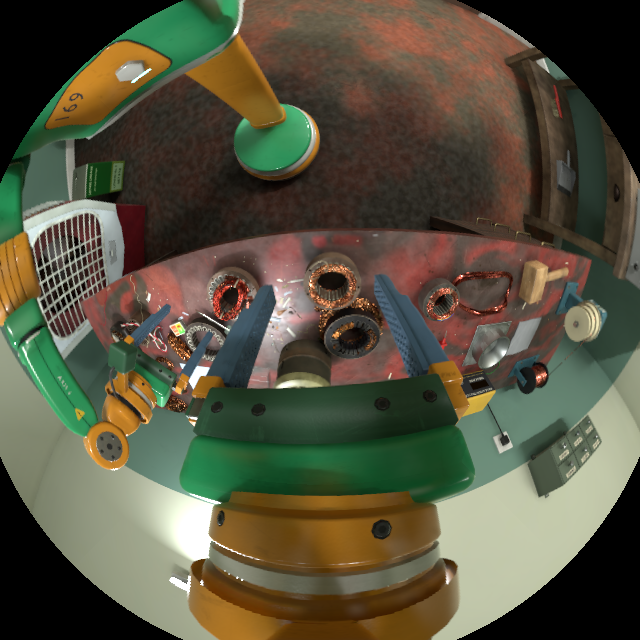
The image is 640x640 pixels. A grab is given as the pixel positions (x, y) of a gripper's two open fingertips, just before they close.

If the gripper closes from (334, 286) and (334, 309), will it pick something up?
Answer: Yes

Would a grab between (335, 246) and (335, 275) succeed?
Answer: Yes

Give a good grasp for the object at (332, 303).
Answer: [[298, 283], [322, 280]]

